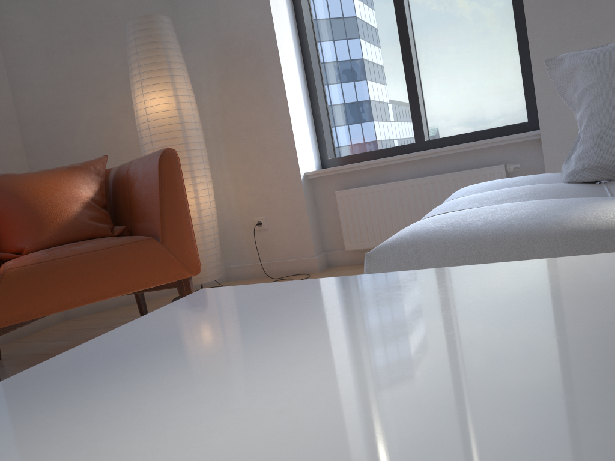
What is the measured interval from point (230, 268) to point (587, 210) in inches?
103

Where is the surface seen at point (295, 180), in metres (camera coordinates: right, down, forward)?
(-0.07, -0.30, 3.15)

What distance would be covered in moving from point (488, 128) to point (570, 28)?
75 cm

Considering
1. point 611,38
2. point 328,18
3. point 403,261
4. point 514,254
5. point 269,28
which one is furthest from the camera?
point 328,18

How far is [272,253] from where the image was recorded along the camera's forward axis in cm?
330

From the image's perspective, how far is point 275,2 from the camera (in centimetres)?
310

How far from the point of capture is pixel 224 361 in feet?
1.47

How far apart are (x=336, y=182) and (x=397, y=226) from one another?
1.57 ft

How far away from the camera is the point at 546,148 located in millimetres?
2593

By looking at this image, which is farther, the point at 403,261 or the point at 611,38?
the point at 611,38

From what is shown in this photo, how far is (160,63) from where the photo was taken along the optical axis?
278cm

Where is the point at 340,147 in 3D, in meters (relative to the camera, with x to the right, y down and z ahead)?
(0.22, -0.55, 3.49)

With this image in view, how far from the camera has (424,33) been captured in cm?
317

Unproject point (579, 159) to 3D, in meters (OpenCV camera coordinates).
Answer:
(0.77, -0.20, 1.51)

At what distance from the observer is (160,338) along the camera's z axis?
560mm

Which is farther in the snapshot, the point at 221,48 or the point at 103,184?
the point at 221,48

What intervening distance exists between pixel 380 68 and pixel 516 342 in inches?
124

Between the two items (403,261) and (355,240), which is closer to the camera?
(403,261)

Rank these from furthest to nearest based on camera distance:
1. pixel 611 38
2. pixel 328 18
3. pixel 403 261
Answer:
pixel 328 18, pixel 611 38, pixel 403 261

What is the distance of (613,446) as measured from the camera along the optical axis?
0.24 metres

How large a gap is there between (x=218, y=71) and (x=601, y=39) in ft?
6.73

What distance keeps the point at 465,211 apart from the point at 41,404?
1027mm

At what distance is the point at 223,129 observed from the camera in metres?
3.29
